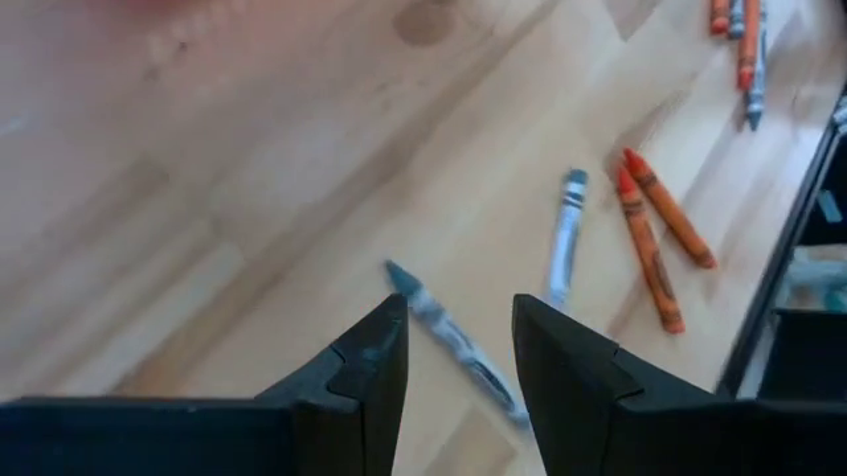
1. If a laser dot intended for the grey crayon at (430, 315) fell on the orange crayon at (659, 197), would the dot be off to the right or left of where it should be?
right
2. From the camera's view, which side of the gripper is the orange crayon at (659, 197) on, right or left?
right
